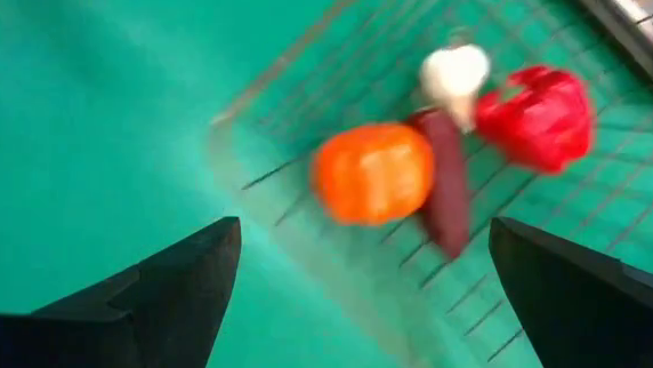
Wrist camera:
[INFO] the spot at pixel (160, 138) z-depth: 12 in
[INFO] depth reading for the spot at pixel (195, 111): 12 in
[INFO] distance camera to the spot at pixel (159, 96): 12 in
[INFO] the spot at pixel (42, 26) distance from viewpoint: 12 in
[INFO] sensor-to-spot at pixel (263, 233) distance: 13 in
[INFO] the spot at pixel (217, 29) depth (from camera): 12 in
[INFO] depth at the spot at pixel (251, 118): 12 in
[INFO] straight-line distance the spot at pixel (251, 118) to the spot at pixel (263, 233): 4 in
